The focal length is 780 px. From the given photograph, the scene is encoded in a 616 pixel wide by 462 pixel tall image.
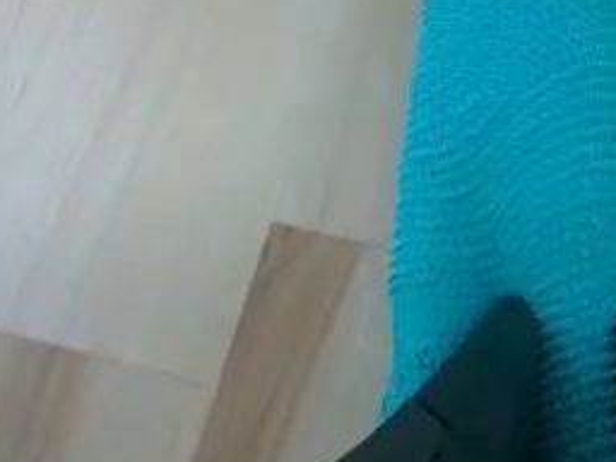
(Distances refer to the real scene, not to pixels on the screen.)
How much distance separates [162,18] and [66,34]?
14mm

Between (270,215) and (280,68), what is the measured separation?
0.068ft

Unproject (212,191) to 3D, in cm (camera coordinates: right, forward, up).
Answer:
(-1.2, 10.9, 0.5)

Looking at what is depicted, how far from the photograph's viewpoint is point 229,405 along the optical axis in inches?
4.06

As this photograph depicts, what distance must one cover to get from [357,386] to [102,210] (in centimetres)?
4.1

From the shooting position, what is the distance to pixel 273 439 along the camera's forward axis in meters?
0.101

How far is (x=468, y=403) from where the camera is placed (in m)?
0.072

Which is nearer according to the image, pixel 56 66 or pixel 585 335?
pixel 585 335

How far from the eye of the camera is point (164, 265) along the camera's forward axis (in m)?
0.108

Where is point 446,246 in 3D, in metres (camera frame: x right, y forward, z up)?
(0.017, 0.096, -0.002)

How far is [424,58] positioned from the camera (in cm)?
10.2

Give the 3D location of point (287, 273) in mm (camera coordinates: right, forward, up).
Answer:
(-2, 105, -5)

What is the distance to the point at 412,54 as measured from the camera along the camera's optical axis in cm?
10.8

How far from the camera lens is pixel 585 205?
0.090m

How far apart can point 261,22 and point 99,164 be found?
0.029 metres

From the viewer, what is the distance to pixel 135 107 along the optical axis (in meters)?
0.114

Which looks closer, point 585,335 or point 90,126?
point 585,335

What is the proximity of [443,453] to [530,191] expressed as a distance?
4.1 centimetres

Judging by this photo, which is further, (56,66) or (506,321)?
(56,66)

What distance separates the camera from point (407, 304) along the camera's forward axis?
0.320ft

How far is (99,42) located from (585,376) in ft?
0.263
